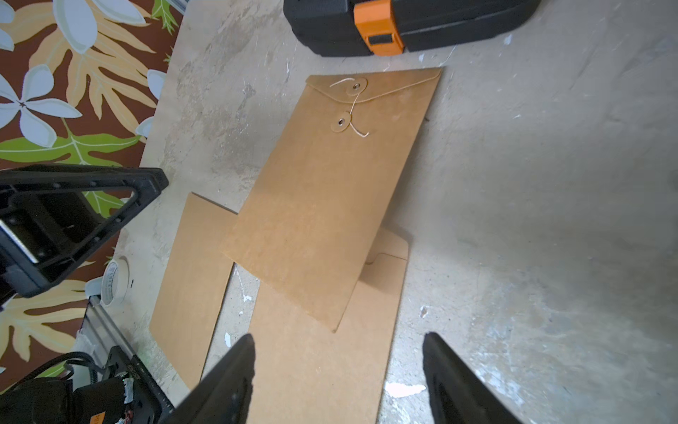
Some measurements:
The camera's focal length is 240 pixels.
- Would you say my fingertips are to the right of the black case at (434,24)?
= No
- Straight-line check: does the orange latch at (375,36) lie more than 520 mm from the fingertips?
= No
